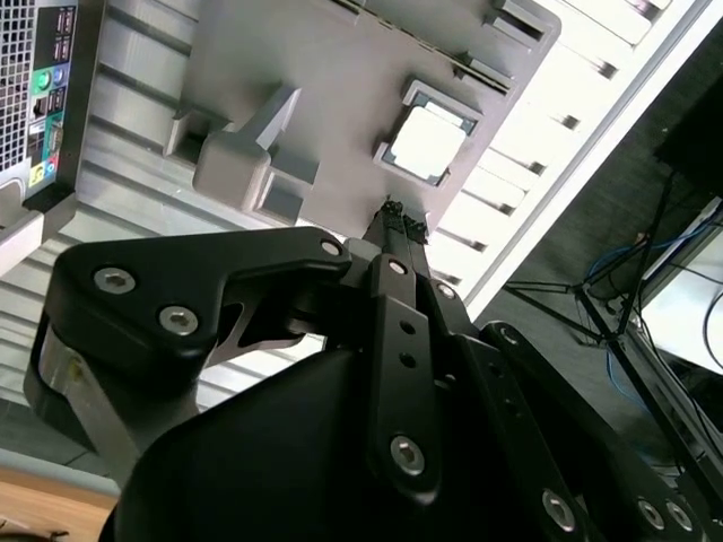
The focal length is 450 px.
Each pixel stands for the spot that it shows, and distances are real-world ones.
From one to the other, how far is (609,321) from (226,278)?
1.24 meters

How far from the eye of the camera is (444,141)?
31.7 cm

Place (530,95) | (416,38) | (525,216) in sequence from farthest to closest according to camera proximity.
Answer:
1. (525,216)
2. (530,95)
3. (416,38)

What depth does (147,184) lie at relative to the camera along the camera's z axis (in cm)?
36.5

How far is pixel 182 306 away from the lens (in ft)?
0.25

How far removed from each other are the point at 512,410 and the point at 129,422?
6.6 cm

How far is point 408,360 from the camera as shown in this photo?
0.283 ft

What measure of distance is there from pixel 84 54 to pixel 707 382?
1.99 metres

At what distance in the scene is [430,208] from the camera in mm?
363

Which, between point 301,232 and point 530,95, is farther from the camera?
point 530,95

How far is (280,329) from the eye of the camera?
10.9 centimetres

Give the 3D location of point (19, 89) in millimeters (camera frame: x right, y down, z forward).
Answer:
(-201, -106, 261)

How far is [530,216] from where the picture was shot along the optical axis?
14.66 inches

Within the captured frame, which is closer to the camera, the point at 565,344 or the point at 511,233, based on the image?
the point at 511,233

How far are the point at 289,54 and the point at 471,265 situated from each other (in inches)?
8.91

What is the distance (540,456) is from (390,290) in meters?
0.05

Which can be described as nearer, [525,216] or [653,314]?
[525,216]

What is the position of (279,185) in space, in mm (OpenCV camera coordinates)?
(-63, -65, 353)

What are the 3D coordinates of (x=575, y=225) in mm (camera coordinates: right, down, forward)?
(633, -128, 1308)

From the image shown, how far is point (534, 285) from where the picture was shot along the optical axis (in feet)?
4.42

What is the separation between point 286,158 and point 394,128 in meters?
0.08

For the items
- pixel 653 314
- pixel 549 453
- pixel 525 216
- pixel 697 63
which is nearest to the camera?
pixel 549 453

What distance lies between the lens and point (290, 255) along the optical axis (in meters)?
0.10
